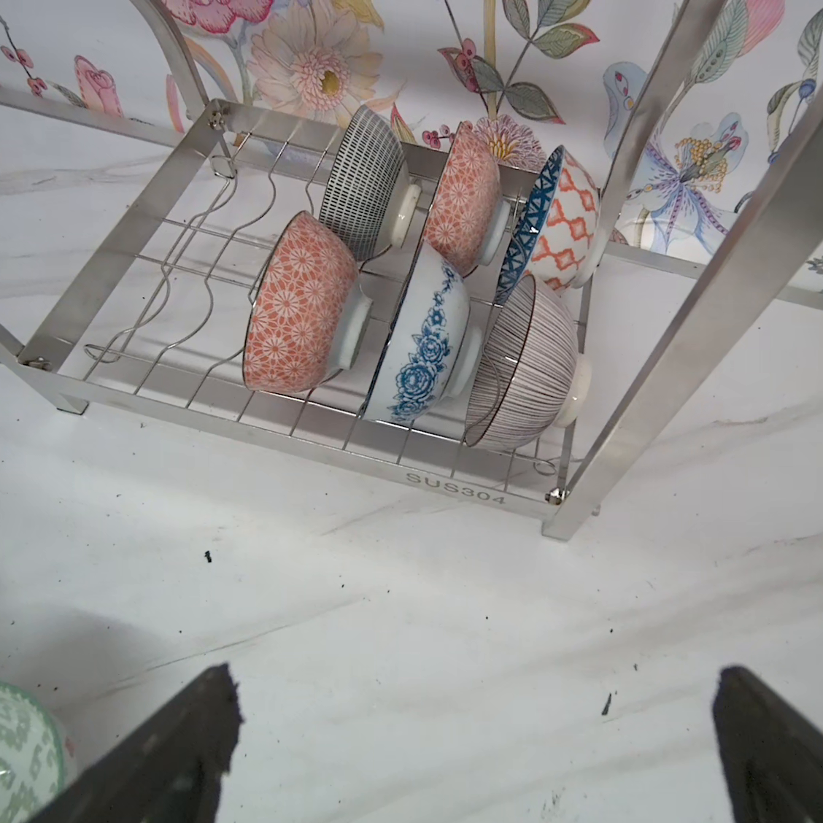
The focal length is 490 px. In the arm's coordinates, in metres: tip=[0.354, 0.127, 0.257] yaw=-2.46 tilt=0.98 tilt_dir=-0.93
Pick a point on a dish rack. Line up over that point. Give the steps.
Dish rack: pixel (449, 486)
Going straight down, the gripper lands at: (438, 705)
Gap right in the picture: about 0.003 m
Gap up in the picture: about 0.115 m
Picture right, in the arm's axes = (cos(yaw), sin(yaw)) = (cos(-2.46), sin(-2.46)) = (-0.777, -0.630)
Picture up, in the arm's axes = (-sin(yaw), cos(yaw)) = (0.630, -0.777)
Move = gap right * picture right + gap up * picture up = 0.003 * (-0.777, -0.630) + 0.115 * (0.630, -0.777) = (0.070, -0.091) m
Goal = tip + move = (0.354, 0.127) + (0.070, -0.091) = (0.424, 0.036) m
Distance to move = sqrt(0.070^2 + (-0.091)^2) = 0.115 m
Lined up to begin with (within 0.02 m)? 0.115 >= 0.02, so no
